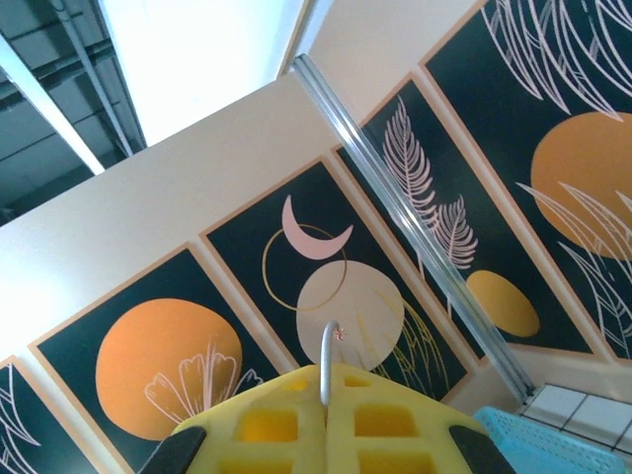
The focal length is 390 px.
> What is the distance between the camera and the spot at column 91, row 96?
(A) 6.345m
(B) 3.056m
(B)
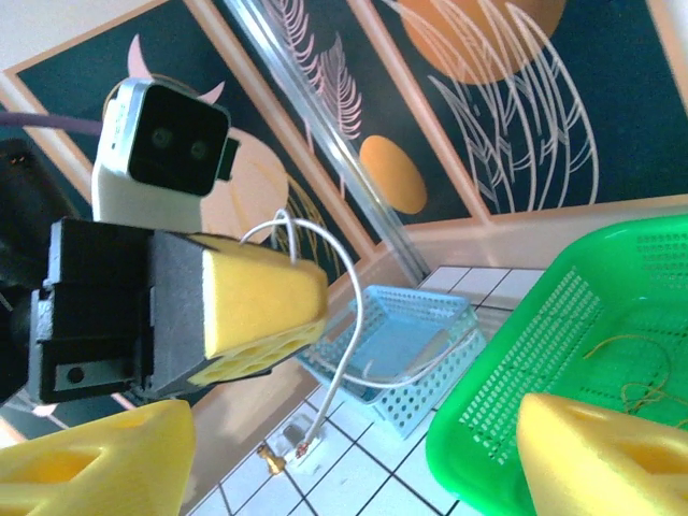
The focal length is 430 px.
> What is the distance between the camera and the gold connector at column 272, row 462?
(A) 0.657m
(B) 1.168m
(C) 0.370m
(A)
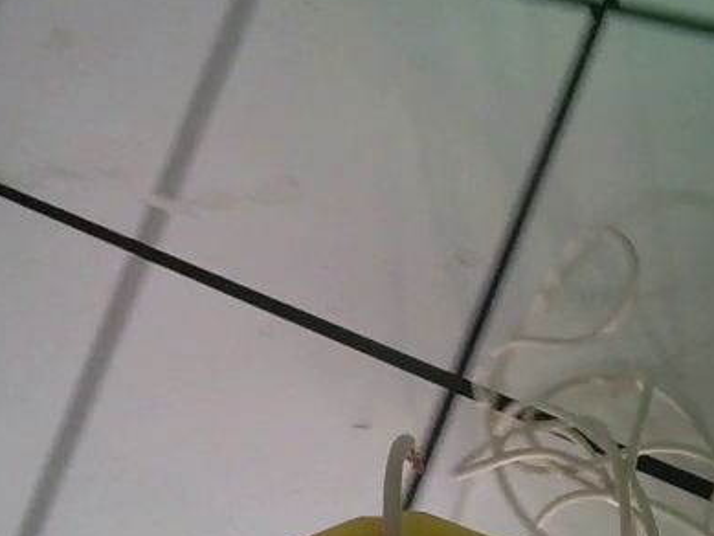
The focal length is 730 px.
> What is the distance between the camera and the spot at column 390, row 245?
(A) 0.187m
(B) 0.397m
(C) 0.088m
(A)
